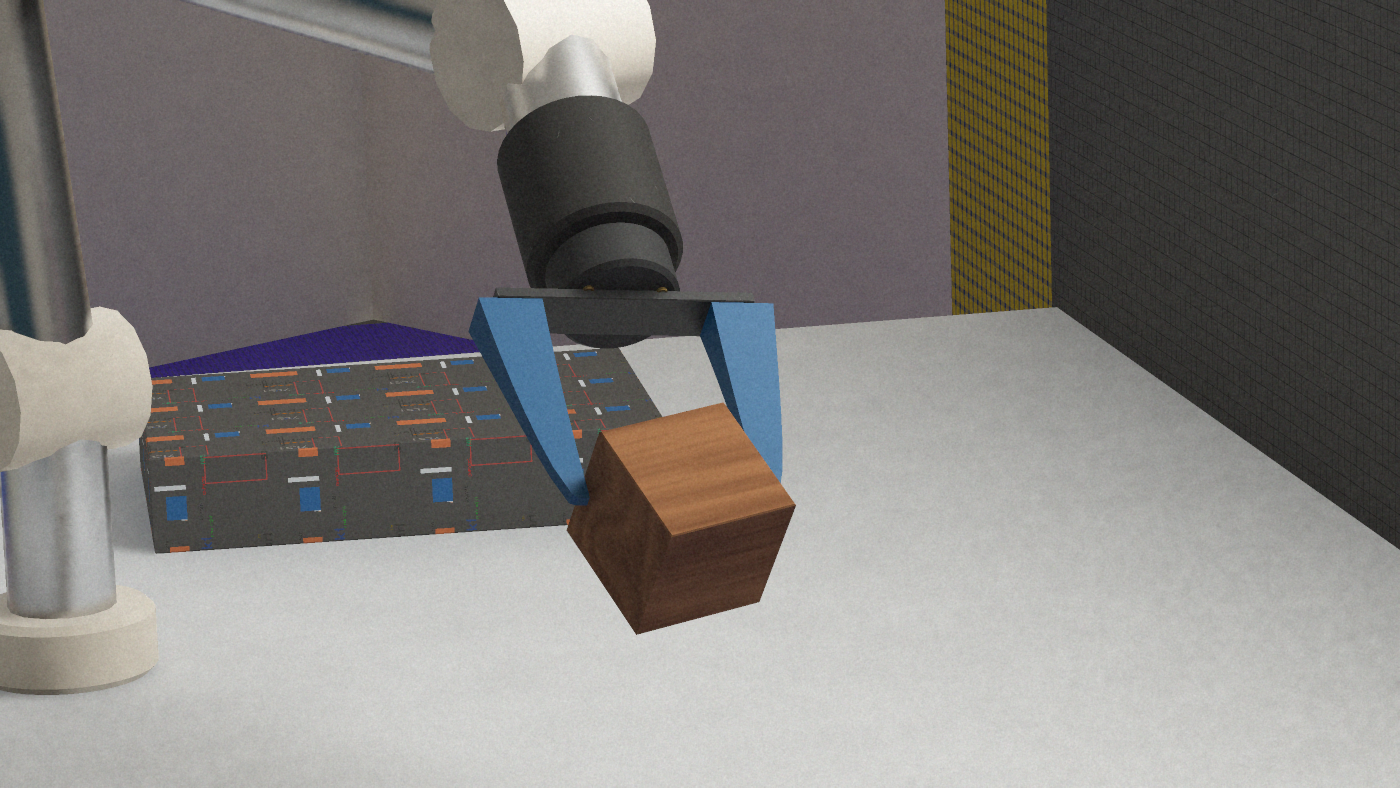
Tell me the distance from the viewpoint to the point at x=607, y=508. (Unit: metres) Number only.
2.11
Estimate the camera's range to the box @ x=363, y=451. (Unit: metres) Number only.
2.77
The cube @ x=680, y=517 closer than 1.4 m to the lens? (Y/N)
N
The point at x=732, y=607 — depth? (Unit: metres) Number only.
2.14
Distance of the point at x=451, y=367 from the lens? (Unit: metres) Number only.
2.96
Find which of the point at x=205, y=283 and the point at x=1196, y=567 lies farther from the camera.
point at x=205, y=283
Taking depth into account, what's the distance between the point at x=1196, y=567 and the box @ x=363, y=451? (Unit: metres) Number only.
0.47
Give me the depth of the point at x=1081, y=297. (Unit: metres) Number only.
3.26
